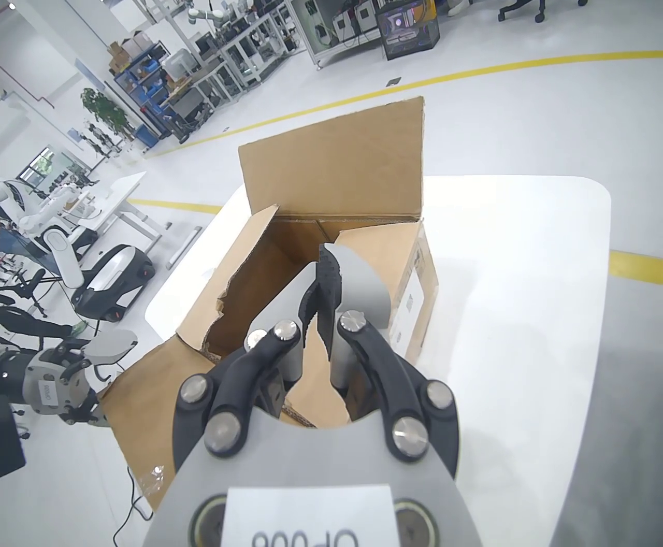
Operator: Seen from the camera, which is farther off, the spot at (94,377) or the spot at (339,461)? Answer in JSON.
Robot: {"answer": "spot at (94,377)"}
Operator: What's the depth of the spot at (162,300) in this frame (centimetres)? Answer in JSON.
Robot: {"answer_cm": 78.1}
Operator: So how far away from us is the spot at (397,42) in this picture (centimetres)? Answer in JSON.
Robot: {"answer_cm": 223.3}
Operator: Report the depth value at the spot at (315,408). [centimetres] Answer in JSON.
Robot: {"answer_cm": 22.2}
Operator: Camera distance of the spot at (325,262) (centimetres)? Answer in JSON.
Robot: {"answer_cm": 11.3}
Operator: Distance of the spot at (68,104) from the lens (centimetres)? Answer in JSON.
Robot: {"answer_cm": 461.3}
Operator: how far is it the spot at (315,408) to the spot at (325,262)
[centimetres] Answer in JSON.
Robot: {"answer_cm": 17.0}
